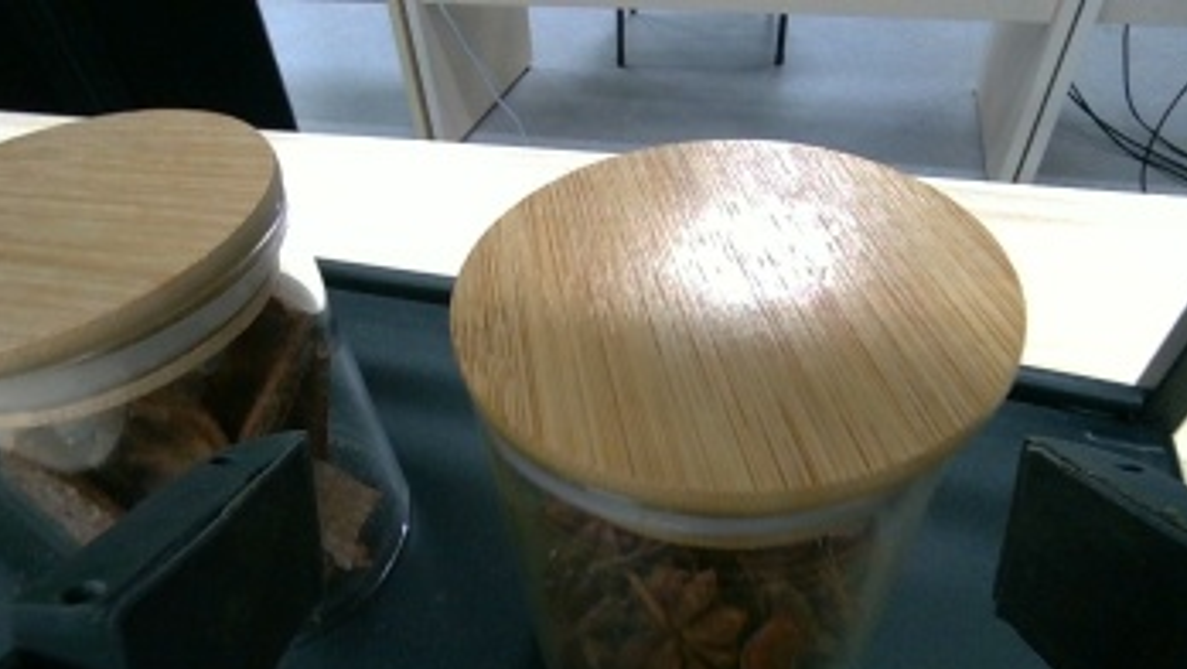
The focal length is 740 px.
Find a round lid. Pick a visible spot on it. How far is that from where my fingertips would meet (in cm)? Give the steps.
Where the fingertips would meet: pixel (644, 454), depth ≈ 11.2 cm
Round lid: pixel (738, 305), depth ≈ 8.8 cm
Ahead = object depth − fingertip depth = 8.8 − 11.2 = -2.4 cm
Right of the fingertips ≈ 0.9 cm
Down from the fingertips ≈ -1.9 cm
Straight-line distance = √(ahead² + right² + down²) = √((-2.4)² + 0.9² + (-1.9)²) = 3.2 cm
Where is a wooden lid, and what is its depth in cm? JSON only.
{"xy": [52, 247], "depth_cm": 10.4}
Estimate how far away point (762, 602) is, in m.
0.091
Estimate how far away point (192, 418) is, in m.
0.113
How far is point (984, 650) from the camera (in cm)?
14.3
